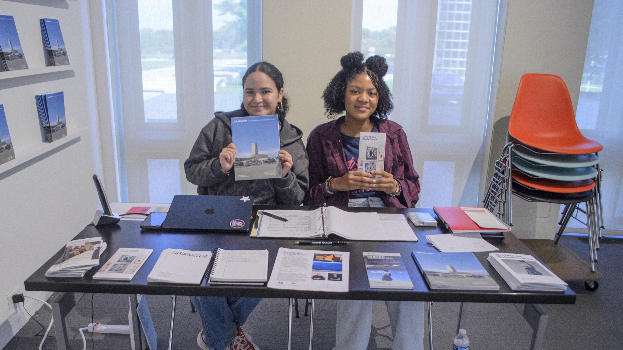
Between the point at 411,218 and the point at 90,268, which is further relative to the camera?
the point at 411,218

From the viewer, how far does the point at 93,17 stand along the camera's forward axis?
3010 millimetres

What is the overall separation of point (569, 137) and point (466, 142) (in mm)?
732

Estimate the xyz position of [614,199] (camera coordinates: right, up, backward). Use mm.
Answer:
(2601, -214, -3406)

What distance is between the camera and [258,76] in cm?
205

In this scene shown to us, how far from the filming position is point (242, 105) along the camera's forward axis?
2188mm

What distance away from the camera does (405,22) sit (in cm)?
309

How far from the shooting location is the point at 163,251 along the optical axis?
4.73 ft

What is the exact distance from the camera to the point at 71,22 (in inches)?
107

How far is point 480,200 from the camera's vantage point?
3.43 meters

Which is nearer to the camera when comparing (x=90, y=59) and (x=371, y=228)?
(x=371, y=228)

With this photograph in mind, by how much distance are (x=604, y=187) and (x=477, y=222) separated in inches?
97.3

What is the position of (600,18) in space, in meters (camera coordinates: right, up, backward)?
(2.30, 1.25, -3.17)

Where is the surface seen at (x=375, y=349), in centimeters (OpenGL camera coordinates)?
(34, -94, -212)

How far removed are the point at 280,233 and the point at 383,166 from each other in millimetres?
688

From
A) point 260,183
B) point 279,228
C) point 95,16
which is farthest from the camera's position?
point 95,16

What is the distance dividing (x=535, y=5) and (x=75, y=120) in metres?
3.43

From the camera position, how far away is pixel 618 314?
246cm

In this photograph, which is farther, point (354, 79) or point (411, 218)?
point (354, 79)

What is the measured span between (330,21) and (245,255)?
215 cm

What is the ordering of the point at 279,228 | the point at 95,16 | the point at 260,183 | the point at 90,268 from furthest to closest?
the point at 95,16 → the point at 260,183 → the point at 279,228 → the point at 90,268

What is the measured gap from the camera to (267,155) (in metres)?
1.89

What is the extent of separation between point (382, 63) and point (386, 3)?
1.10m
